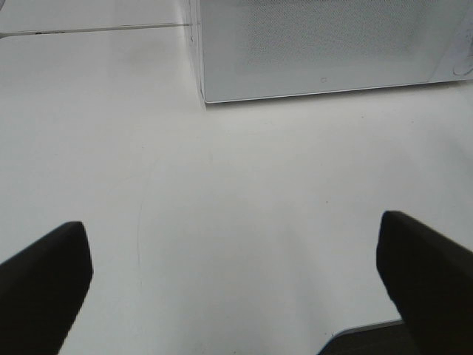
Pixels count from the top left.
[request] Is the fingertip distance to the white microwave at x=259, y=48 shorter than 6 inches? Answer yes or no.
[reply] No
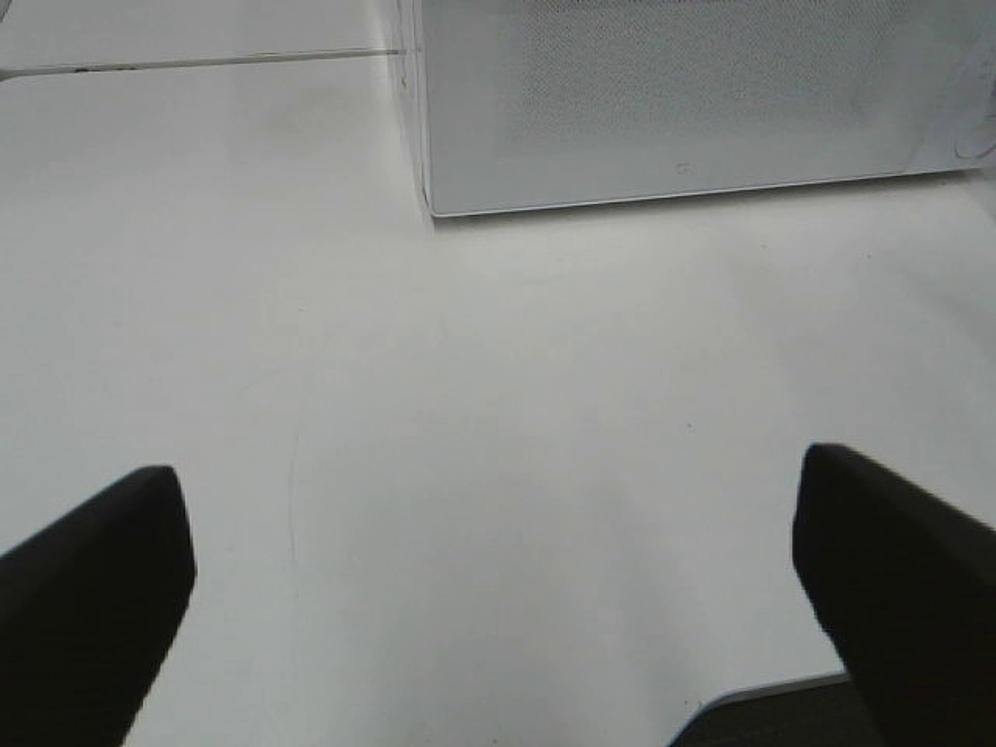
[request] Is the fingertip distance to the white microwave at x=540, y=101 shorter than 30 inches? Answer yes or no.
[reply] Yes
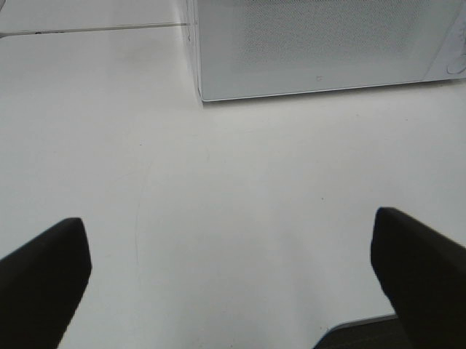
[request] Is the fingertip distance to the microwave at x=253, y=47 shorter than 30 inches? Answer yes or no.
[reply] Yes
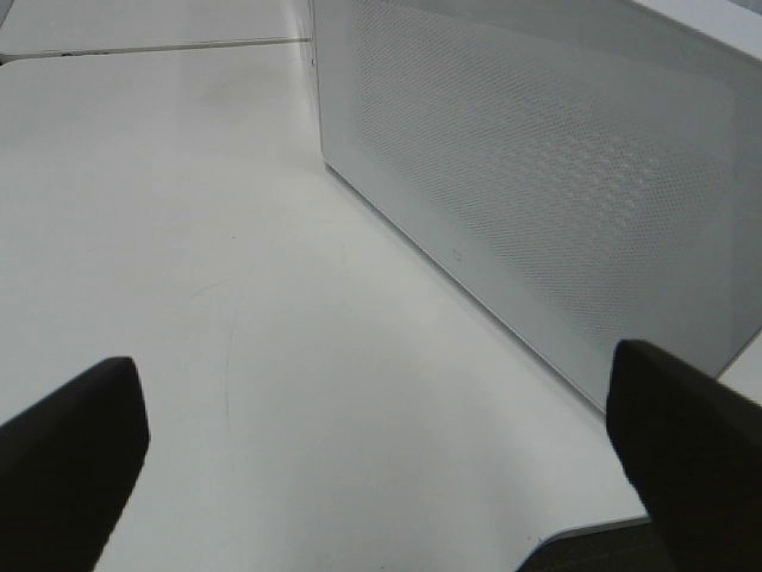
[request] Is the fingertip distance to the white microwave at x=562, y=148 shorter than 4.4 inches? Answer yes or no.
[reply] No
